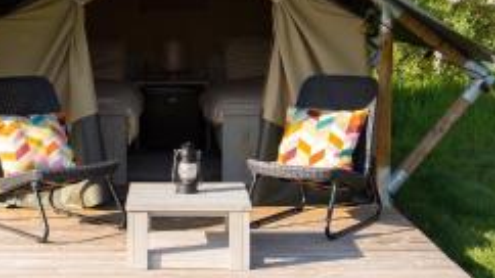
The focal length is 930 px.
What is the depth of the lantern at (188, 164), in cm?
443.4
